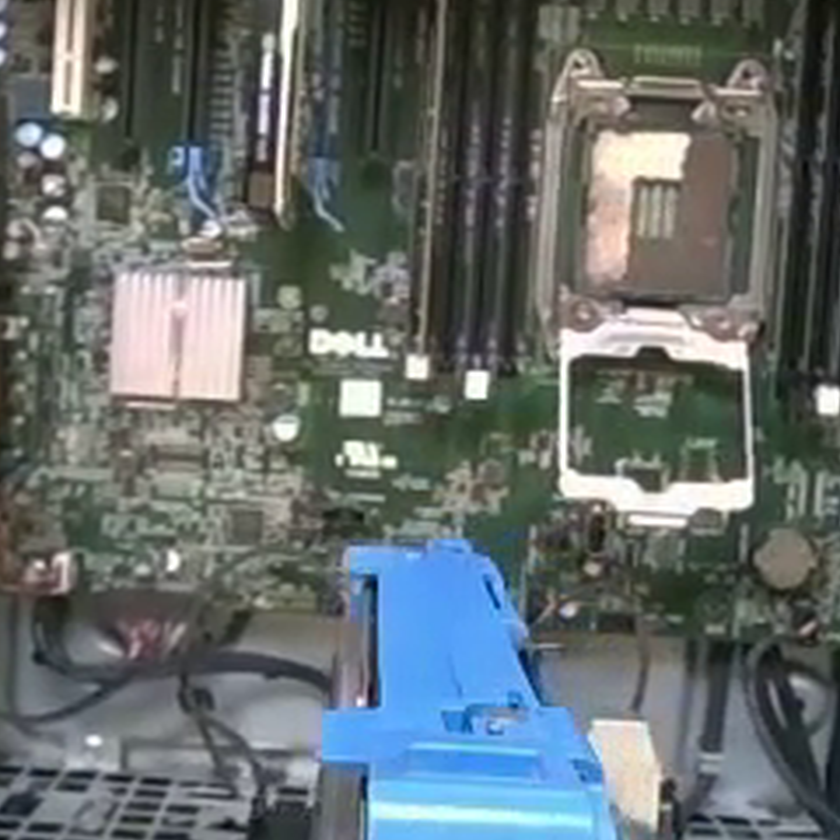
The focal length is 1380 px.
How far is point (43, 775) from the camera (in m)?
0.48
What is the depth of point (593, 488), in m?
0.44
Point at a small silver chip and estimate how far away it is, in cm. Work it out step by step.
Location: (176, 320)
Endpoints: (113, 336), (243, 336)
Size in pixels = 243 − 113 = 130 px
Real size ≈ 4.4 cm
Distance = focal length × real size ÷ size in pixels = 1380 × 4.4 ÷ 130 = 46.7 cm
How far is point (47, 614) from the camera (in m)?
0.48
